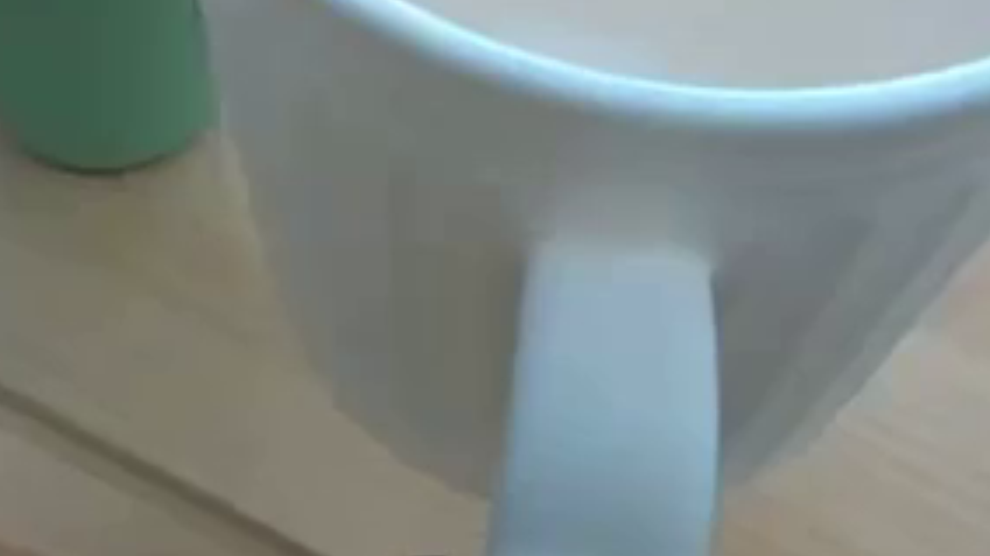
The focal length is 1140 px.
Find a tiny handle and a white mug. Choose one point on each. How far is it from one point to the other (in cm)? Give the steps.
Tiny handle: pixel (603, 498), depth ≈ 7.4 cm
White mug: pixel (666, 50), depth ≈ 13.7 cm
Offset across the image ≈ 5.3 cm
Depth offset = 13.7 − 7.4 = 6.3 cm
Total distance = √(offset across the image² + depth offset²) = √(5.3² + 6.3²) = 8.2 cm
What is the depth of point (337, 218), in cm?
9.3
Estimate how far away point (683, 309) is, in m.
0.08
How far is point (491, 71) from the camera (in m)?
0.07
